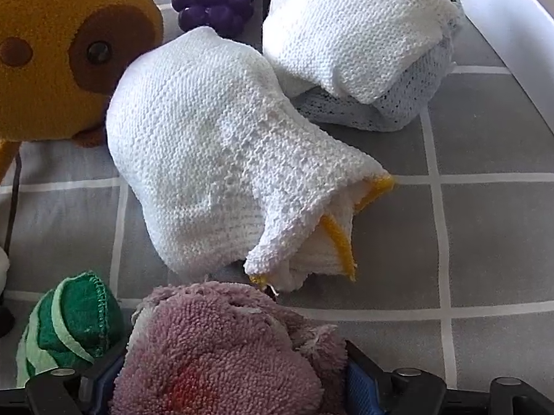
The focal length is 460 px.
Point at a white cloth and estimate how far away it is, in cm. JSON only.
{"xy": [232, 177], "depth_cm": 14.4}
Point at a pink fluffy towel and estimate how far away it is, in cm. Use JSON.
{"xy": [228, 385], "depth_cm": 9.8}
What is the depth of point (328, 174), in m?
0.14
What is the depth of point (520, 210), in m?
0.17
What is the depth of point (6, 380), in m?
0.19
